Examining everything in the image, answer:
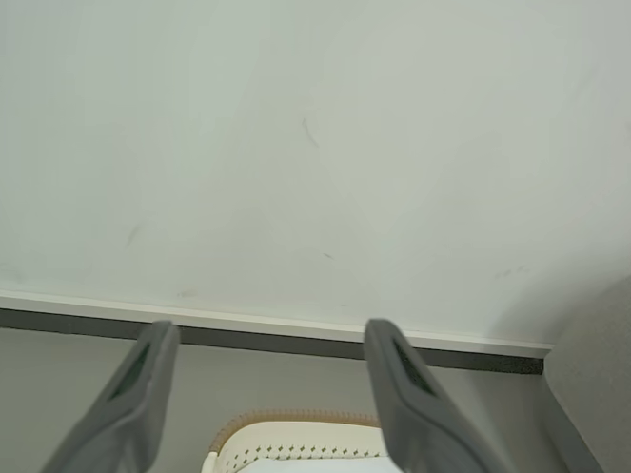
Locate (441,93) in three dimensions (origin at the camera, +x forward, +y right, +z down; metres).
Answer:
(0.595, 0.146, -0.166)

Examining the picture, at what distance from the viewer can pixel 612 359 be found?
0.605m

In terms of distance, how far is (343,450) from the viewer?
513 millimetres

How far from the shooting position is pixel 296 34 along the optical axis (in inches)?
21.09

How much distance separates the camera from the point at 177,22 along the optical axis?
0.510 meters

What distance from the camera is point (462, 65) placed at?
58.2cm

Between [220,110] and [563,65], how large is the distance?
40.6 cm

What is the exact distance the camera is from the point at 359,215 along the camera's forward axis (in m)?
0.663

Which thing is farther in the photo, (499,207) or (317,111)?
(499,207)

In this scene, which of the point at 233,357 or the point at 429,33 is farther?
the point at 233,357

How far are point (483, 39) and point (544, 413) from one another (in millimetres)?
525

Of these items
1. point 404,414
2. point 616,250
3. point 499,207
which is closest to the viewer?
point 404,414

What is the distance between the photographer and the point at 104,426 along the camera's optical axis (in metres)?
0.072

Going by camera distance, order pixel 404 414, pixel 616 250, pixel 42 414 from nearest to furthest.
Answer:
1. pixel 404 414
2. pixel 42 414
3. pixel 616 250

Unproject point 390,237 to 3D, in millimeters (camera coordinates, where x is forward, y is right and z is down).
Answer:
(689, 106, 3)

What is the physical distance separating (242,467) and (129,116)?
16.77 inches

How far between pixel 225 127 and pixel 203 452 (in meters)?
0.415

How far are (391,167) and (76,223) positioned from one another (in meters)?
0.425

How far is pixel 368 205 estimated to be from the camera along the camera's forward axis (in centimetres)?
65.8

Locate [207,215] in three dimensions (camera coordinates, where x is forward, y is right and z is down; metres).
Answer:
(0.627, -0.146, -0.028)

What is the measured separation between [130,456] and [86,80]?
544 millimetres

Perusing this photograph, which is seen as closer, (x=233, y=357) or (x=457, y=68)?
(x=457, y=68)

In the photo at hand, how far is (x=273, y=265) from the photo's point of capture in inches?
26.92
